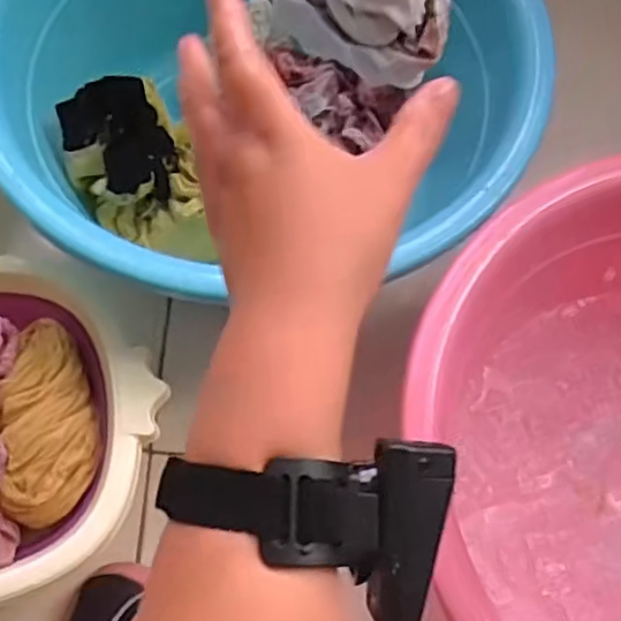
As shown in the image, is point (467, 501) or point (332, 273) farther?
point (467, 501)

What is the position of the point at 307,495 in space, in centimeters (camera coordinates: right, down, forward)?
(-0.1, 6.2, 24.8)

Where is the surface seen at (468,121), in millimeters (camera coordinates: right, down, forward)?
(134, -160, 651)

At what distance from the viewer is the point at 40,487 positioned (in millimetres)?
517

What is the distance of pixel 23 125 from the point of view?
598 millimetres

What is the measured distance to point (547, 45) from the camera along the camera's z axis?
59.6 centimetres

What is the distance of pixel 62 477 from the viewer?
52.5 cm

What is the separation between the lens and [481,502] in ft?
1.822

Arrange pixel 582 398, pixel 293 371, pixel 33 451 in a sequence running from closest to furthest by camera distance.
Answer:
pixel 293 371 < pixel 33 451 < pixel 582 398

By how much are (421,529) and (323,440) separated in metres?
0.054

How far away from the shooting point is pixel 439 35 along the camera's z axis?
0.481 meters

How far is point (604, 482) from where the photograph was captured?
0.577 meters

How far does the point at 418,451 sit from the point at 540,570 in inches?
12.47

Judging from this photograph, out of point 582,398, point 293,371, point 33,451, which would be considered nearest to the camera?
point 293,371

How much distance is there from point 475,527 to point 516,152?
0.905 feet

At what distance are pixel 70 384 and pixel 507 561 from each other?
1.146 ft

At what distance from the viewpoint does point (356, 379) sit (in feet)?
1.989

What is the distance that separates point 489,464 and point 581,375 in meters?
0.111

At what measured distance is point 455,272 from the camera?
0.509 metres

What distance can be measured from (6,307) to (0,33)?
211mm

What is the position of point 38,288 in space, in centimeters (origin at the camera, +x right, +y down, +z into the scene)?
(-21.8, -1.7, 60.2)

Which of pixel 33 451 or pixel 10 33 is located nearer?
pixel 33 451

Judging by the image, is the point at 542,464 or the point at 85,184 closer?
the point at 542,464
